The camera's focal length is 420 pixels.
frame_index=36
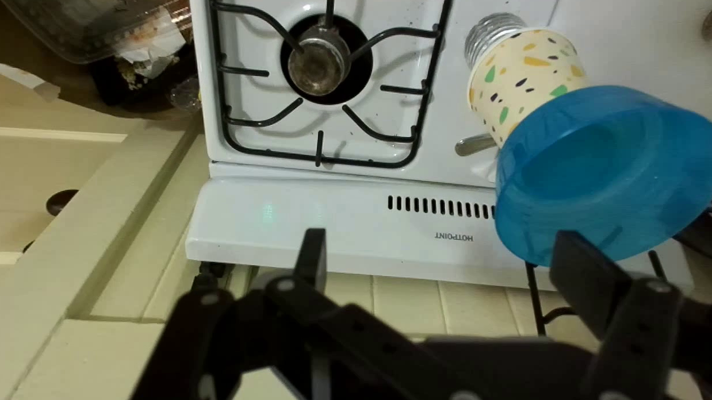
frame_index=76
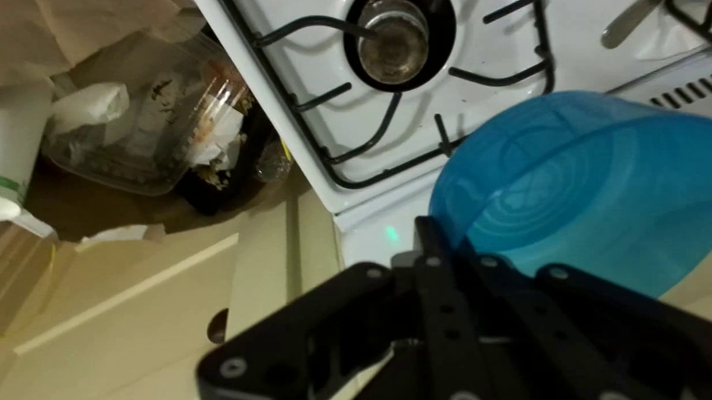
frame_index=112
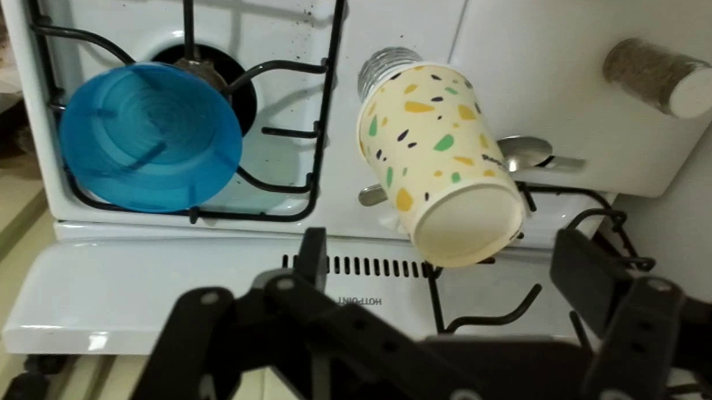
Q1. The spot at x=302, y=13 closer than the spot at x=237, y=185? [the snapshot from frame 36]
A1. Yes.

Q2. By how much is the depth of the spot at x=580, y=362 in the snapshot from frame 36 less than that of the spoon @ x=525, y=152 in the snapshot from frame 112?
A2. 0.322 meters.

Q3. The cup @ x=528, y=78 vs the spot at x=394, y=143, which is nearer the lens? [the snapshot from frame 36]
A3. The cup @ x=528, y=78.

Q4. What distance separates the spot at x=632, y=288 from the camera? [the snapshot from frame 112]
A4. 0.113 meters.

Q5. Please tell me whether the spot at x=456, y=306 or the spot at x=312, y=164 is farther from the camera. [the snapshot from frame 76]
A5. The spot at x=312, y=164.

